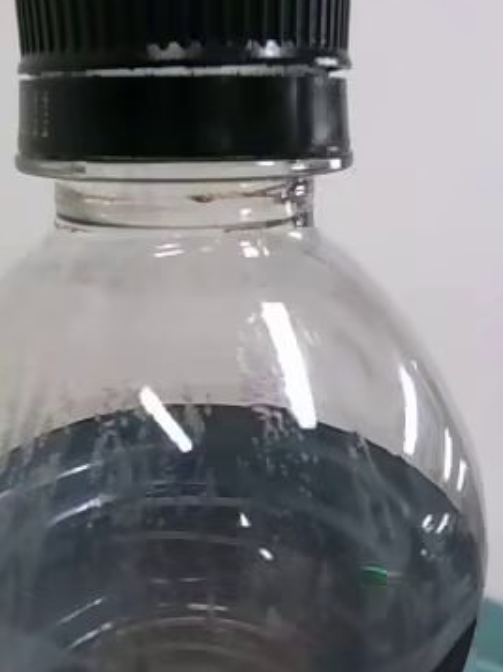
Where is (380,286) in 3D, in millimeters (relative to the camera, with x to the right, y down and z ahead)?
(98, -37, 583)

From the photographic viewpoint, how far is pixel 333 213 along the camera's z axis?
1.775 feet

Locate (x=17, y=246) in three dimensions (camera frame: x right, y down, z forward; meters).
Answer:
(-0.122, -0.046, 0.383)

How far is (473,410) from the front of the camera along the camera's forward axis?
0.73 metres

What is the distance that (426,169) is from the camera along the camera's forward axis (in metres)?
0.60

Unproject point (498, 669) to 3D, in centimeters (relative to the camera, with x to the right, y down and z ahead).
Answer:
(14.2, 19.2, 41.5)

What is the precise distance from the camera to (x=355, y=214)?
55.7 centimetres

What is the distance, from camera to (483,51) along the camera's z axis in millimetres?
617

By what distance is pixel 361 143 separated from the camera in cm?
54.7

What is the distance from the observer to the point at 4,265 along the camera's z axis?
37.9cm

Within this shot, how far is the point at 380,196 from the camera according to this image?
1.876ft

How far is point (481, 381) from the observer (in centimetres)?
72.9
